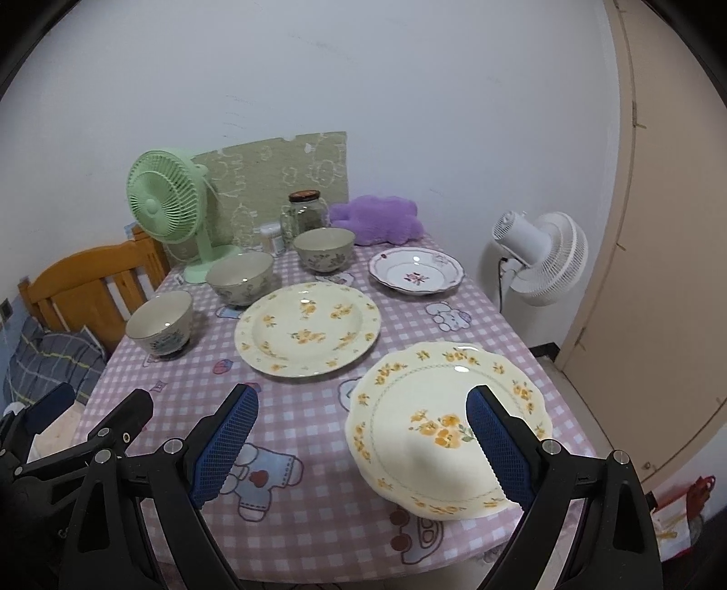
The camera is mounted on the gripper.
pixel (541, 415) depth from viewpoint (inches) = 9.4
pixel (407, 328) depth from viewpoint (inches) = 16.4
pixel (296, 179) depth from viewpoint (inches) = 25.2
